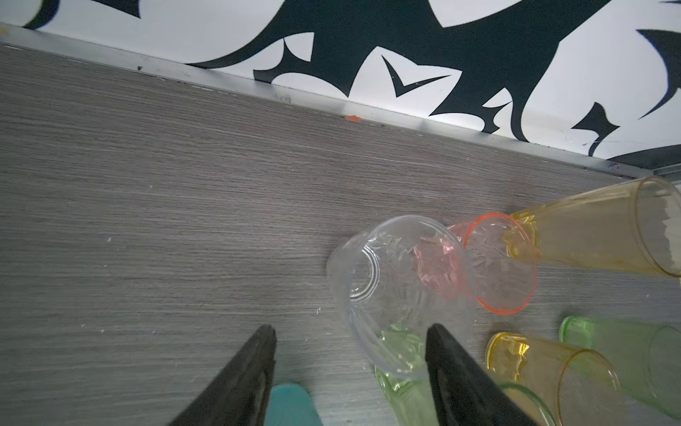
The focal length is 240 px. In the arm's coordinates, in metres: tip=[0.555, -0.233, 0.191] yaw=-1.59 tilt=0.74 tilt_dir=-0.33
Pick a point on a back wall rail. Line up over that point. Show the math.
Back wall rail: pixel (332, 101)
Going straight down, the gripper lands at: (304, 293)
Offset right in the image: about 0.029 m
Offset up in the image: about 0.224 m
Image right, in the arm's axes = (cos(yaw), sin(yaw)) = (cos(-1.59), sin(-1.59)) = (-0.019, -1.000)
Image up, in the arm's axes = (-sin(yaw), cos(yaw)) = (1.000, -0.019)
Move = offset right * image right + offset up * image up = 0.029 * (-0.019, -1.000) + 0.224 * (1.000, -0.019) = (0.223, -0.033) m
Goal = tip + move = (0.555, -0.233) + (0.223, -0.033) = (0.778, -0.266) m
Length of the move = sqrt(0.223^2 + (-0.033)^2) = 0.225 m
Lined up to begin with (within 0.02 m)? 0.225 >= 0.02, so no
